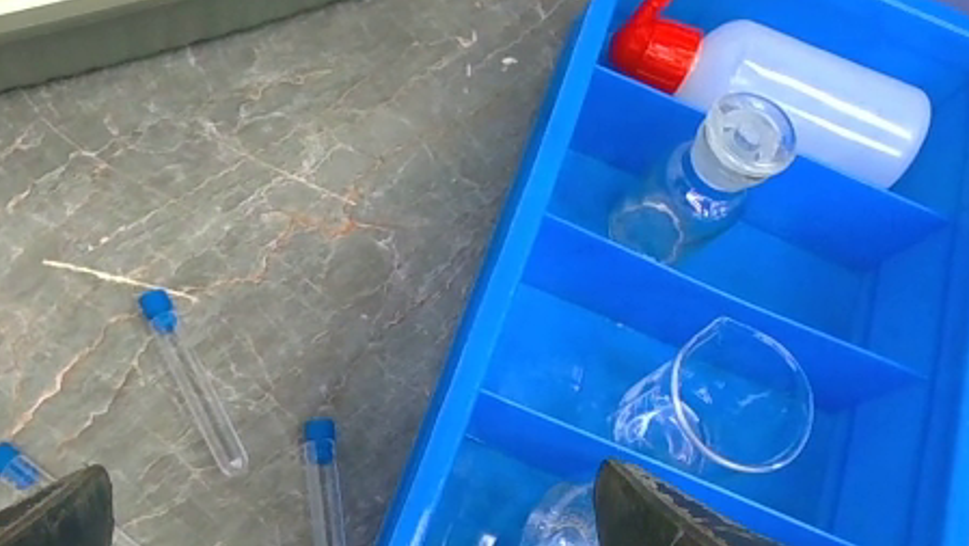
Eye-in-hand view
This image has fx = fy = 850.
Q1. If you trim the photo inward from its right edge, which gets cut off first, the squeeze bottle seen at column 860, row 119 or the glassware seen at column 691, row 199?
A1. the squeeze bottle

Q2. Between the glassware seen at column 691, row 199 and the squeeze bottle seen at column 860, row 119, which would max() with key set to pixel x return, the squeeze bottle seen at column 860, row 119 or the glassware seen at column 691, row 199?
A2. the squeeze bottle

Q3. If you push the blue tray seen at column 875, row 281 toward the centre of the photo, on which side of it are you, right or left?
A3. right

